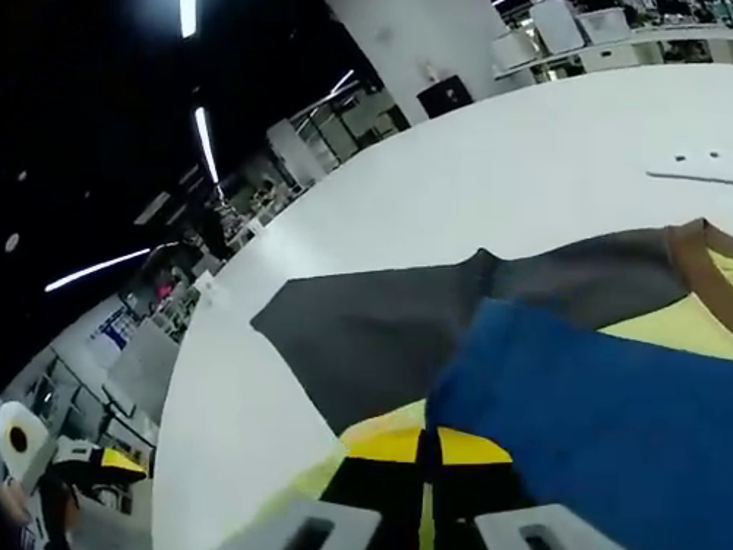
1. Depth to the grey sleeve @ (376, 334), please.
The camera sees the grey sleeve @ (376, 334) at a depth of 21.0 centimeters.
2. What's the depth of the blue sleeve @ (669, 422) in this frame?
The range from the camera to the blue sleeve @ (669, 422) is 5.3 centimeters.
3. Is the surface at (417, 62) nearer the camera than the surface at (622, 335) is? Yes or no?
no
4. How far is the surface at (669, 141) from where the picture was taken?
The surface at (669, 141) sits 15.1 centimeters from the camera.
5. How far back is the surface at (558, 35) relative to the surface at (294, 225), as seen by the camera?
How much farther the surface at (558, 35) is than the surface at (294, 225) from the camera: 41.6 centimeters.
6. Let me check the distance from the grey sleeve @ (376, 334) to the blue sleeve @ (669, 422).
distance from the grey sleeve @ (376, 334) to the blue sleeve @ (669, 422) is roughly 17.9 centimeters
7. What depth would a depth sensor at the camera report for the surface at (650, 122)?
The surface at (650, 122) sits 18.8 centimeters from the camera.
